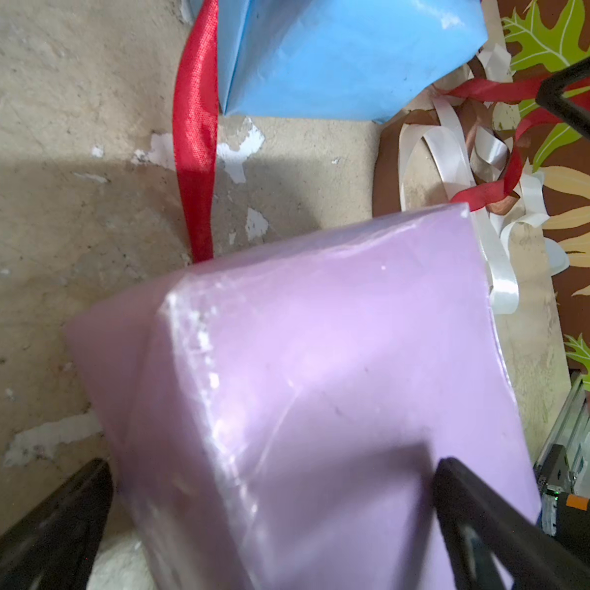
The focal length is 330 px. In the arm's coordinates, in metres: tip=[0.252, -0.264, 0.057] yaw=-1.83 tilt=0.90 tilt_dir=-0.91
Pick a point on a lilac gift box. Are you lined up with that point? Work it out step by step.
Lilac gift box: pixel (290, 373)
Where the gripper would land, going straight down: (277, 478)
Gap right in the picture ≈ -0.016 m, ignoring height (the point only appears right of the landing spot because of the viewpoint)
Gap up in the picture ≈ 0.028 m
Picture right, in the arm's axes = (cos(yaw), sin(yaw)) = (cos(-1.83), sin(-1.83)) = (-0.256, -0.967)
Picture up, in the arm's axes = (-sin(yaw), cos(yaw)) = (0.967, -0.256)
Move = gap right * picture right + gap up * picture up = -0.016 * (-0.256, -0.967) + 0.028 * (0.967, -0.256) = (0.031, 0.008) m
Target = tip + move = (0.252, -0.264) + (0.031, 0.008) = (0.283, -0.256) m
Length of the move = sqrt(0.031^2 + 0.008^2) = 0.032 m
Lined up (within 0.02 m)? 0.032 >= 0.02, so no
